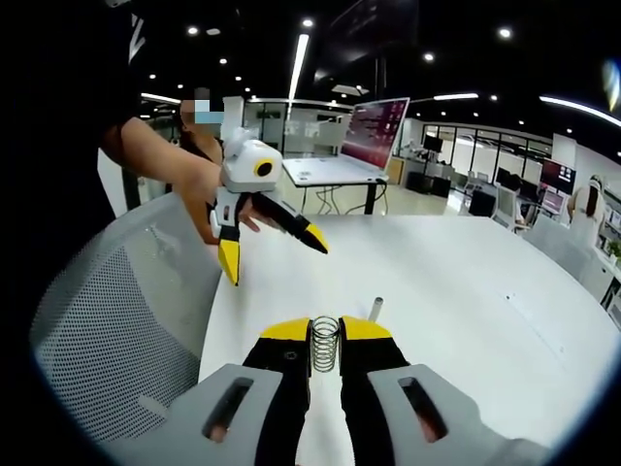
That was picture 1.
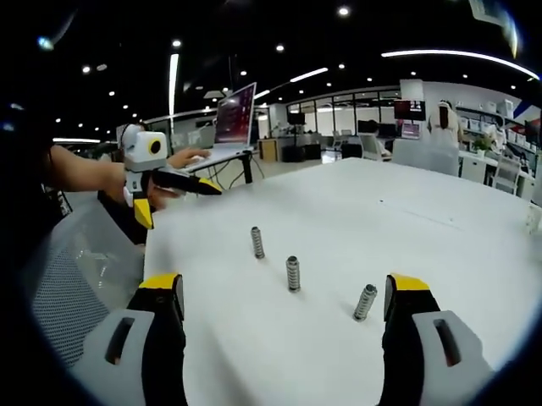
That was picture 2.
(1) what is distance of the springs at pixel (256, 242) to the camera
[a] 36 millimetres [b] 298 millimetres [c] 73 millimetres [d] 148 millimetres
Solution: [b] 298 millimetres
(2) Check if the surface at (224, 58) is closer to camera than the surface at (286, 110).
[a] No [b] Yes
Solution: [b] Yes
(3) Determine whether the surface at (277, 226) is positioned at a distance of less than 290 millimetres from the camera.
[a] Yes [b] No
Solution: [b] No
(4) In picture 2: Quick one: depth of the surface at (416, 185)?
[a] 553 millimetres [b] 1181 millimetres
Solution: [a] 553 millimetres
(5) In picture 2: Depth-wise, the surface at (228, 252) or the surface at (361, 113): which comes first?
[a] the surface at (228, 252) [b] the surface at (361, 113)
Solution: [a] the surface at (228, 252)
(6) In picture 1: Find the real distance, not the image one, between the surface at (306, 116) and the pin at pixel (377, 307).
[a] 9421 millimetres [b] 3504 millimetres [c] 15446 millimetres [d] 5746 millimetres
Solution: [d] 5746 millimetres
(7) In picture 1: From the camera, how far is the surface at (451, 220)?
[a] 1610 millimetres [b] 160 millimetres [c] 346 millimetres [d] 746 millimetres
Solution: [d] 746 millimetres
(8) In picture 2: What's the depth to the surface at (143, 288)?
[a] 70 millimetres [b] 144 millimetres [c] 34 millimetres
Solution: [a] 70 millimetres
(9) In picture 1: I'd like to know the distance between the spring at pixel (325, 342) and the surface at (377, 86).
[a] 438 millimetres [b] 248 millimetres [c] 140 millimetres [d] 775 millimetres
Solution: [d] 775 millimetres
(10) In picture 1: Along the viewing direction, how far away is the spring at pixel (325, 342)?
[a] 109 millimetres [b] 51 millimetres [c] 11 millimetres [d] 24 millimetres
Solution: [a] 109 millimetres
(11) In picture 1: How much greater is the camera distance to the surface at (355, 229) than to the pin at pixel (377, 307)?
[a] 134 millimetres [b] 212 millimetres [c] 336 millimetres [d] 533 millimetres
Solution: [c] 336 millimetres
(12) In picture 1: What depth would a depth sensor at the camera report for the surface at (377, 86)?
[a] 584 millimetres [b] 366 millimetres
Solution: [a] 584 millimetres
